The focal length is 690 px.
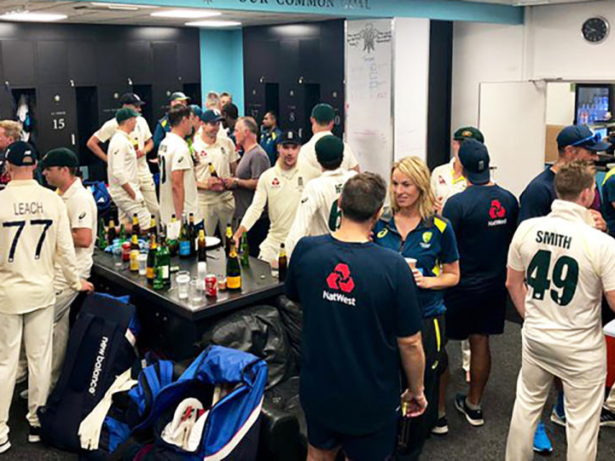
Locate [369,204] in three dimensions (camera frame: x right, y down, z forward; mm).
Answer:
(228, -94, 2538)

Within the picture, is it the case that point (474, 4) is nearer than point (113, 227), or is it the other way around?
point (113, 227)

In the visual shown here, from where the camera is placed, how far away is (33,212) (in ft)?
12.4

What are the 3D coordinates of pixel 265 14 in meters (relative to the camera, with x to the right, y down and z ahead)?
(-0.52, -2.69, 8.55)

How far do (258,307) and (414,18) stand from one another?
16.3ft

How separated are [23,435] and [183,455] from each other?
5.32ft

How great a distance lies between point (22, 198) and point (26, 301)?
22.9 inches

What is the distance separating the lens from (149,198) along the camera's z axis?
767cm

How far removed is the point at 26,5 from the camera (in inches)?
275

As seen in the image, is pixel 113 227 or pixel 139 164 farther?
pixel 139 164

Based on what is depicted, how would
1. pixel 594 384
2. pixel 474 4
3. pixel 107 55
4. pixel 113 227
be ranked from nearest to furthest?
pixel 594 384 → pixel 113 227 → pixel 474 4 → pixel 107 55

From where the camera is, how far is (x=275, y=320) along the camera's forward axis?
152 inches

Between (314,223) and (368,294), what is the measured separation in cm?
178

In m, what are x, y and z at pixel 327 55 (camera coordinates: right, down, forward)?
(0.28, -2.47, 9.74)

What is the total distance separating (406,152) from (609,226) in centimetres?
412

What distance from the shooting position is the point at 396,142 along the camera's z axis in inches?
327

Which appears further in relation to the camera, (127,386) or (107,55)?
(107,55)

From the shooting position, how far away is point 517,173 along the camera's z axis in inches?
352

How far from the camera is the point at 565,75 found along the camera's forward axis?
8.53 meters

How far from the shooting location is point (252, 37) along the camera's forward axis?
10.9m

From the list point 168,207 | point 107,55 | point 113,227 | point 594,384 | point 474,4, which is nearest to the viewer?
point 594,384

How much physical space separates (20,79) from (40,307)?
19.7 ft

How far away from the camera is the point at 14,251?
379 centimetres
